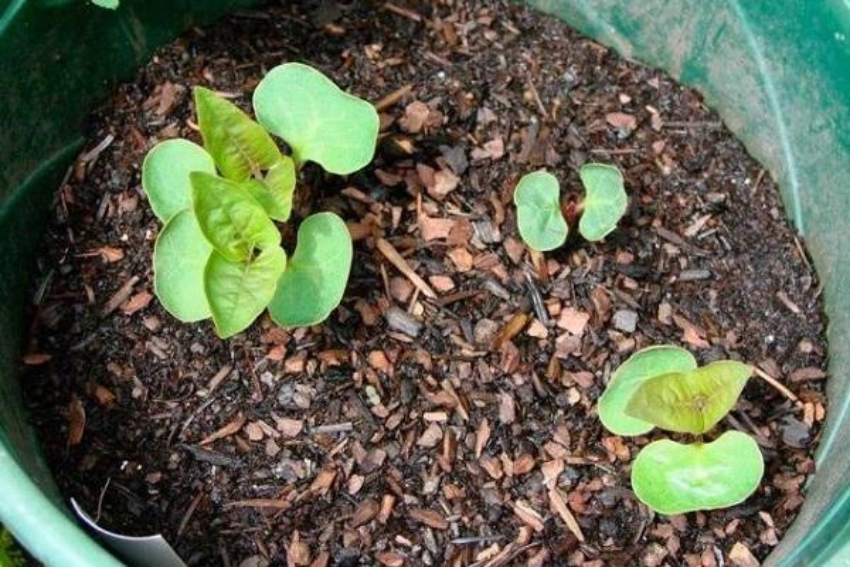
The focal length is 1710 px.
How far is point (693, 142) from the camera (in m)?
0.57
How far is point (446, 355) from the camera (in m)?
0.53
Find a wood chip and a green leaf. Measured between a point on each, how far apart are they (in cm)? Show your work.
Wood chip: pixel (404, 267), depth ≈ 54.0 cm
Green leaf: pixel (697, 474), depth ≈ 50.2 cm
Offset in the image plane ≈ 10.6 cm
Depth offset = 54.0 − 50.2 = 3.8 cm
Total distance = √(offset in the image plane² + depth offset²) = √(10.6² + 3.8²) = 11.3 cm
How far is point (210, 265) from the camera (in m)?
0.49
